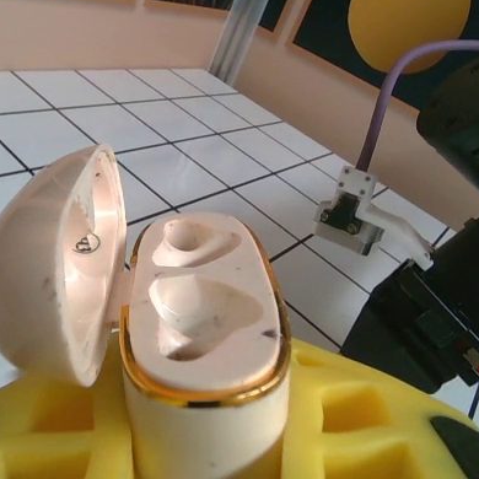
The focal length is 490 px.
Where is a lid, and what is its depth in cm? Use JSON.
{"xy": [50, 263], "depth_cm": 6.1}
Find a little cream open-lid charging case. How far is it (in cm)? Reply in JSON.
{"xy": [198, 313], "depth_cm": 7.2}
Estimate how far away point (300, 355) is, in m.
0.08
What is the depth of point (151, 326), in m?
0.07
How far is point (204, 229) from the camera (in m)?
0.09
